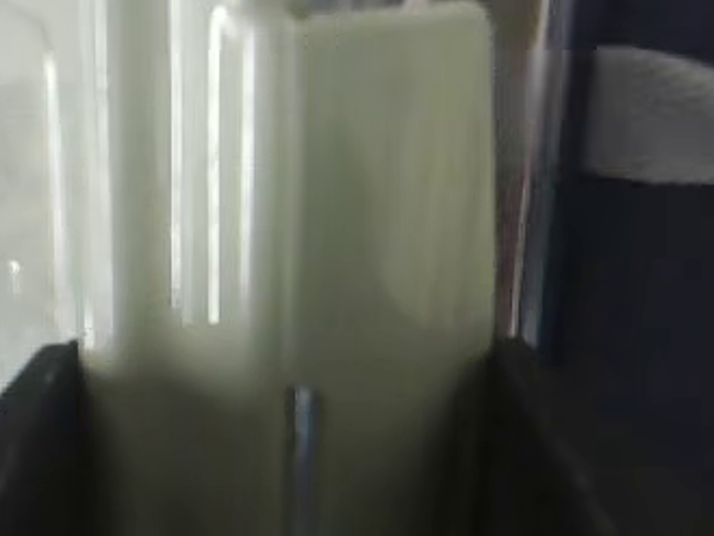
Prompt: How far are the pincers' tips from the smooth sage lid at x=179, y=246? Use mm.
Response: 33 mm.

